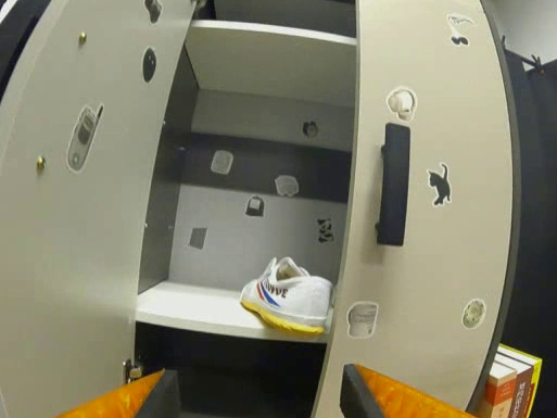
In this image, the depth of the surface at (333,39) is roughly 47.1 cm.
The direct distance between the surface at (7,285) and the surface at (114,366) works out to 22.1 cm.
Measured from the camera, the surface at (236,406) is 46.1 cm away.
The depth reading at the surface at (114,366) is 30.3 cm.
